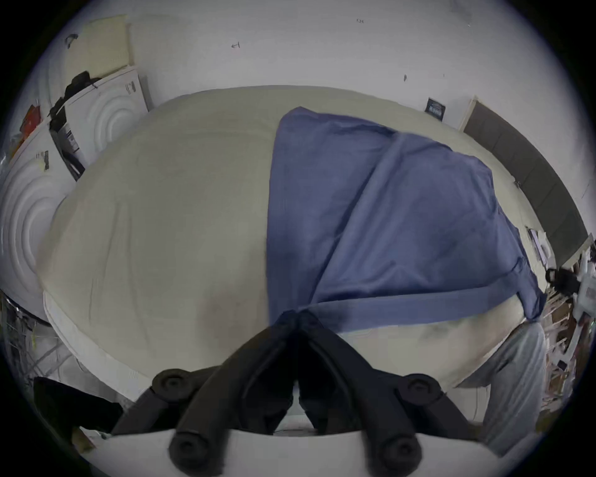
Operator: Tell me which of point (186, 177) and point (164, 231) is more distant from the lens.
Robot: Point (186, 177).
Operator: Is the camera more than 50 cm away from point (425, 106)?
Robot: Yes.
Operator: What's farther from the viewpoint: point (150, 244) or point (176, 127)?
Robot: Point (176, 127).
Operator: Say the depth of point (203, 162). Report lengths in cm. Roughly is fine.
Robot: About 22 cm.
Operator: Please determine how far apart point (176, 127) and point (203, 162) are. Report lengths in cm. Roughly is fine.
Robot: About 27 cm.
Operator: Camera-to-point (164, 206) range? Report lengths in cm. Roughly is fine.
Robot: About 17 cm.
